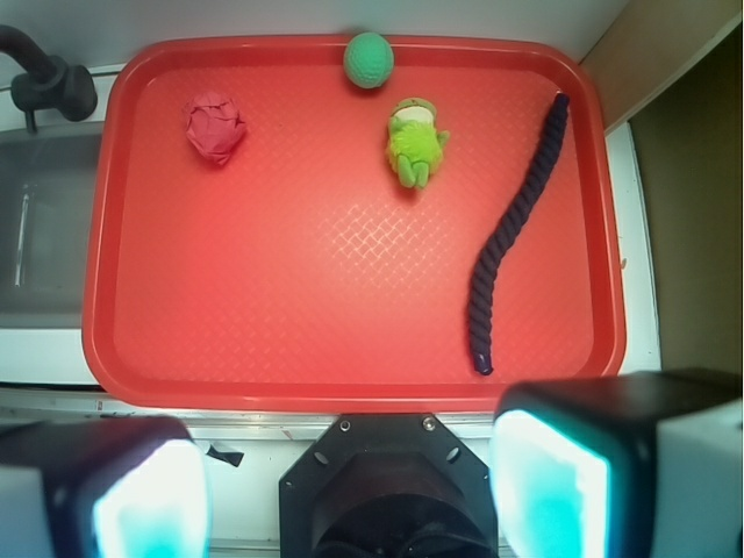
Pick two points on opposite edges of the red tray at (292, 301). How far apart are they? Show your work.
True size ≈ 23.7 cm
Edges: (353, 86), (353, 412)
Apparent size = 412 − 86 = 326 px
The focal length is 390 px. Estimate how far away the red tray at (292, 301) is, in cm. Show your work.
Depth = focal length × true size ÷ apparent size = 390 × 23.7 ÷ 326 = 28.4 cm
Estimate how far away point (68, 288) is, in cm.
27.9
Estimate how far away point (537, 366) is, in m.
0.270
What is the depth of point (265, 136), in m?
0.282
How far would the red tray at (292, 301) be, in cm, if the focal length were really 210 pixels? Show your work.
Depth = focal length × true size ÷ apparent size = 210 × 23.7 ÷ 326 = 15.3 cm
